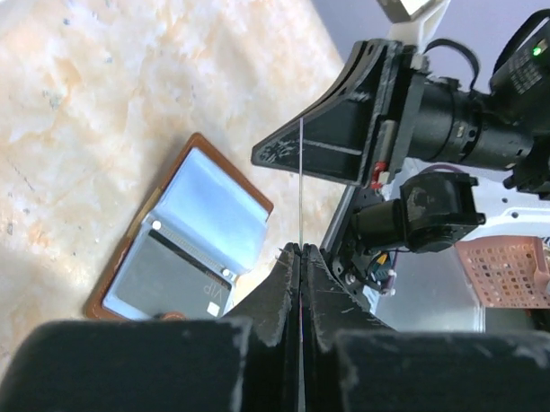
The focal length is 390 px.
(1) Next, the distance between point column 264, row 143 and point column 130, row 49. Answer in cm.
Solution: 13.5 centimeters
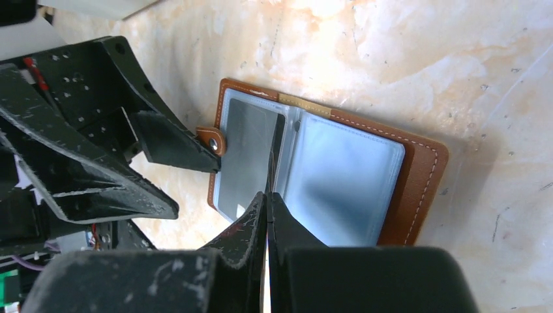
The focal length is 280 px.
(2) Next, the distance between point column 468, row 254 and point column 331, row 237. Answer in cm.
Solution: 5.9 centimeters
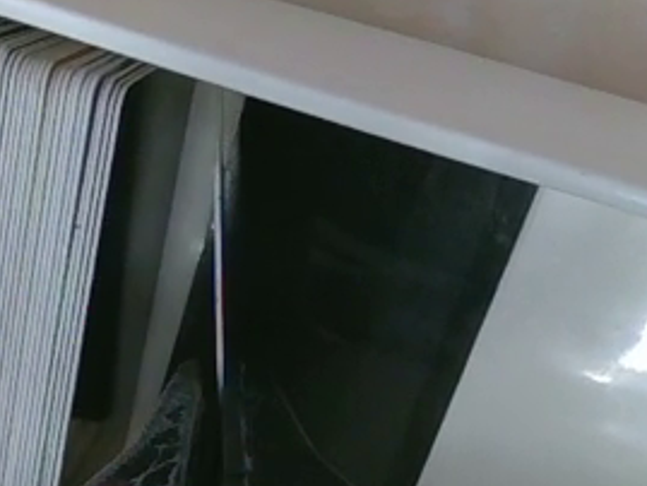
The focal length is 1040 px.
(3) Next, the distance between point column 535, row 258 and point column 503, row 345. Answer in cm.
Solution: 1.8 centimeters
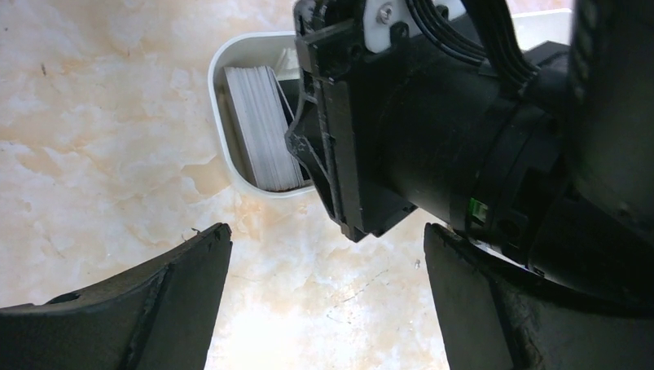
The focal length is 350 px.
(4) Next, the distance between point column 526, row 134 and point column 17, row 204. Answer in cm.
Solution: 29.9 centimeters
